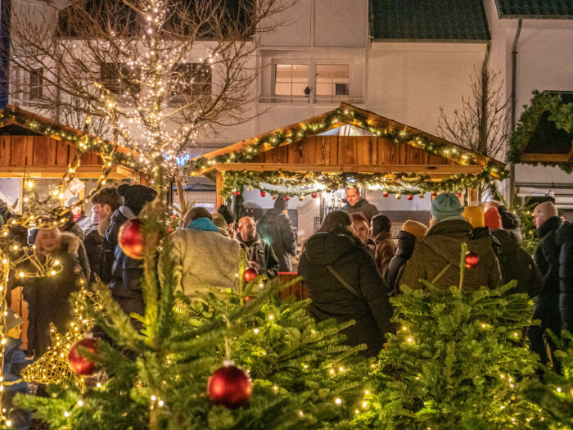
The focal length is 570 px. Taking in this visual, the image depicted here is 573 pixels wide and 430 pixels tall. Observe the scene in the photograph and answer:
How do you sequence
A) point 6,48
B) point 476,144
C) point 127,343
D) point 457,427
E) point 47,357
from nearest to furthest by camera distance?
point 127,343, point 457,427, point 47,357, point 6,48, point 476,144

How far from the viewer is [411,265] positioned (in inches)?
199

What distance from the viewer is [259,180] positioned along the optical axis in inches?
485

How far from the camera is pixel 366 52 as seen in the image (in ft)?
65.6

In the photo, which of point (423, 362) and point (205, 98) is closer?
point (423, 362)

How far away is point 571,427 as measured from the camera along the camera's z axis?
1951mm

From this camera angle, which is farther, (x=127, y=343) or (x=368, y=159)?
(x=368, y=159)

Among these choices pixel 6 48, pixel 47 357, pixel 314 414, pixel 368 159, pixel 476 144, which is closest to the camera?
pixel 314 414

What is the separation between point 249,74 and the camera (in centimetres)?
1981

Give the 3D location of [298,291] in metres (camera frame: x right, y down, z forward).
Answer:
(0.21, 1.34, 10.09)

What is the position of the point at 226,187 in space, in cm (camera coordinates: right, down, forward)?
(-124, -57, 1182)

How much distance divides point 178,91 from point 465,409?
1416cm

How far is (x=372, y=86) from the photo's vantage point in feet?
67.1

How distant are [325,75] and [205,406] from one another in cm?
1943

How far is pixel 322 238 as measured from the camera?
5.04 m

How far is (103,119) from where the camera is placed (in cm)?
1908

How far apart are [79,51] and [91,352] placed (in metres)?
20.1

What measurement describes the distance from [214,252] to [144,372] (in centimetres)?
327

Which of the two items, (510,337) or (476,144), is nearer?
(510,337)

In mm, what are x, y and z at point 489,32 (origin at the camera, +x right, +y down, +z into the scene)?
(7184, -6447, 20250)

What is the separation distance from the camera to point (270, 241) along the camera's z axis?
38.1 feet

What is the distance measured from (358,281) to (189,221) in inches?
70.9

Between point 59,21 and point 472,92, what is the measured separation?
14115 millimetres
